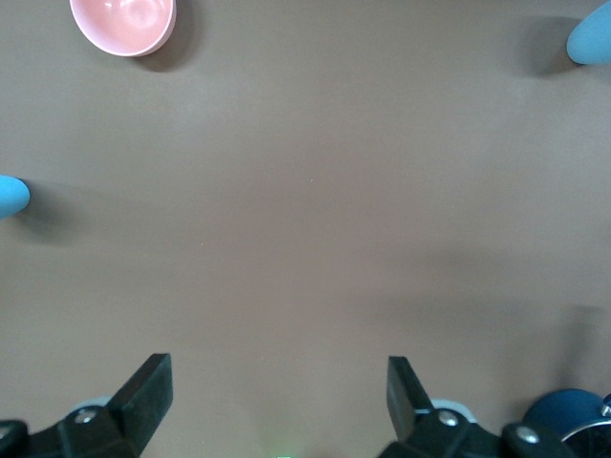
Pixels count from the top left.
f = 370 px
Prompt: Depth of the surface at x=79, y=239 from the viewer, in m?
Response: 0.600 meters

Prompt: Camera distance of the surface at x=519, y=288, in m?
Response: 0.585 meters

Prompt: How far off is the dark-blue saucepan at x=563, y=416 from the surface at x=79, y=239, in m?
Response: 0.819 meters

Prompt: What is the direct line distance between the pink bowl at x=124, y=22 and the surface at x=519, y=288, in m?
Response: 0.714 meters

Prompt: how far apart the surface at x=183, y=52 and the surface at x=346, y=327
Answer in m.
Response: 0.493 meters

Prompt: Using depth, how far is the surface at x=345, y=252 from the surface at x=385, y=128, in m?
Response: 0.198 meters

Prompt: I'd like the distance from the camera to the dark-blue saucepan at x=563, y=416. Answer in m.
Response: 0.568 meters

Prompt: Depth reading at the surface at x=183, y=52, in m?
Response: 0.533 meters

